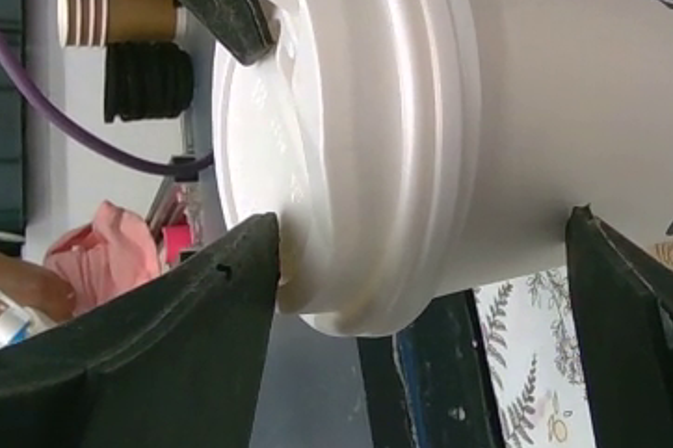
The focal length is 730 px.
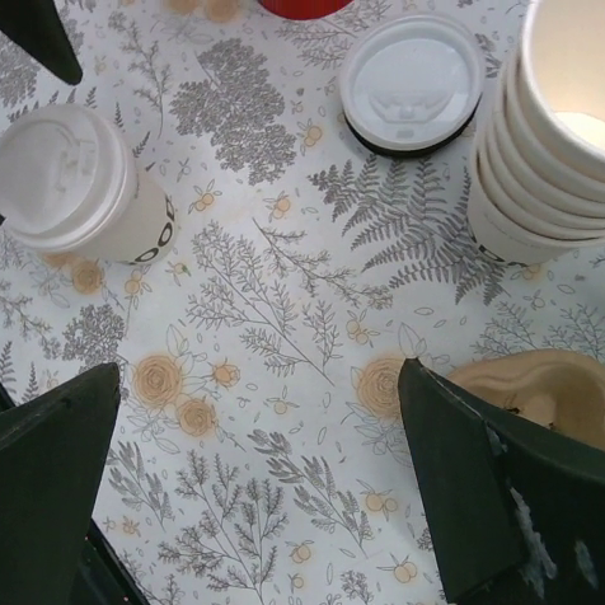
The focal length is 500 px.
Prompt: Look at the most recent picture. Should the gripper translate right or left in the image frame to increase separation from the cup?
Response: Right

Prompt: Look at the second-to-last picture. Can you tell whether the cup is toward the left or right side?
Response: Right

